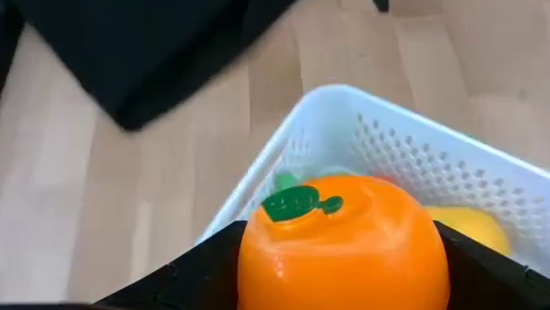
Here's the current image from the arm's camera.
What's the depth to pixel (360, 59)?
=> about 32.6 cm
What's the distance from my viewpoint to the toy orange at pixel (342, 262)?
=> about 6.8 cm
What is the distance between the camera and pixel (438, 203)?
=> about 23.2 cm
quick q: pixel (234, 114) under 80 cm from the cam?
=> yes
